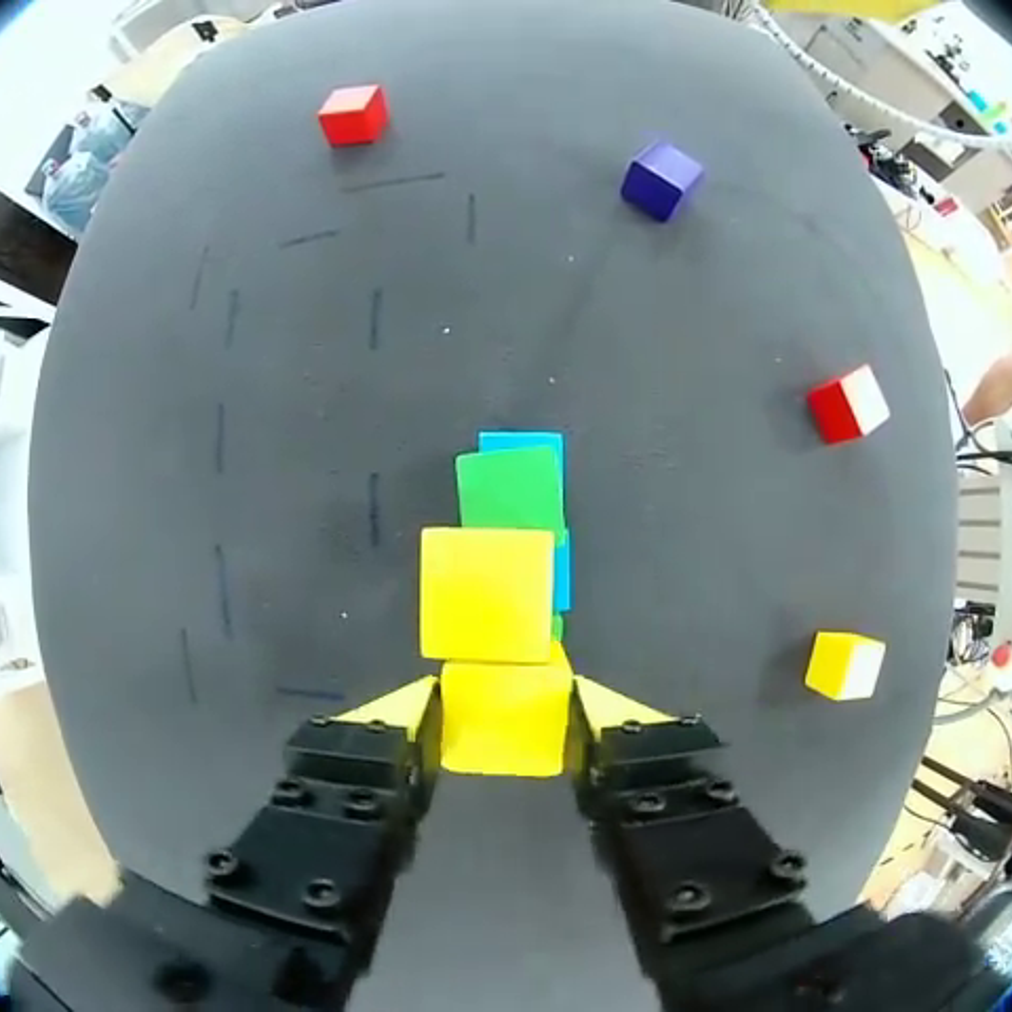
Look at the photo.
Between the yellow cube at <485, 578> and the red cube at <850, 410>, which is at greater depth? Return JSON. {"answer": "red cube"}
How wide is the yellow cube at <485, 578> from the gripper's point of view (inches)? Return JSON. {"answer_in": 1.2}
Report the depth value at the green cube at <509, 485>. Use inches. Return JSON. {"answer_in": 5.1}
